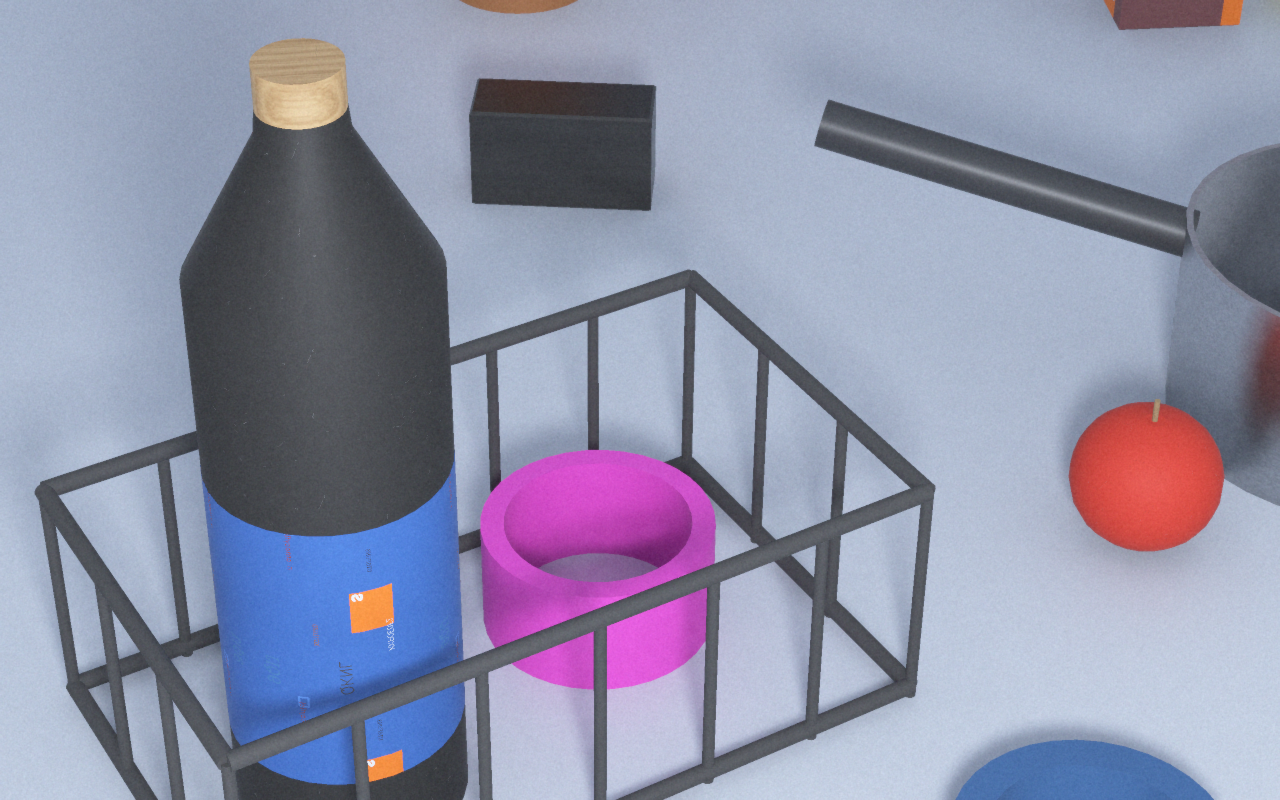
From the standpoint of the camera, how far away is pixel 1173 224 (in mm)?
1166

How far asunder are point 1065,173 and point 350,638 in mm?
430

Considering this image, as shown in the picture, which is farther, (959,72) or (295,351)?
(959,72)

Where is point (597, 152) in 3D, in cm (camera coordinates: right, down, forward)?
(-2.1, -12.4, 132.4)

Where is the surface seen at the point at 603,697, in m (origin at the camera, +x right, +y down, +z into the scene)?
(-0.013, 0.107, 0.953)

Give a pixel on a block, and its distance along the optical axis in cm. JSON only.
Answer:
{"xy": [563, 144], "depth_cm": 132.2}

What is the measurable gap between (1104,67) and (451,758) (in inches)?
26.26

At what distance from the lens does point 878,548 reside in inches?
44.39

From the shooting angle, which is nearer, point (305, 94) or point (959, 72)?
point (305, 94)

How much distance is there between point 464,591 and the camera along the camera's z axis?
1.103 m

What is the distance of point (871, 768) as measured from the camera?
1.020m

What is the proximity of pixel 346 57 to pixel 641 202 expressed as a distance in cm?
22.8

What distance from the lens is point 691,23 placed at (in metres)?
1.506

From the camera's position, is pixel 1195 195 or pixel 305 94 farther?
pixel 1195 195

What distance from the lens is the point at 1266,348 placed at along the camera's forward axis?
43.91 inches

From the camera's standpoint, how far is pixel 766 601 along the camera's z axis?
1099 mm

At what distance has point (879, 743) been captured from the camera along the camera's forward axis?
1.031 metres

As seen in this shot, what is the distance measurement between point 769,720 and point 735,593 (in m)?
0.078
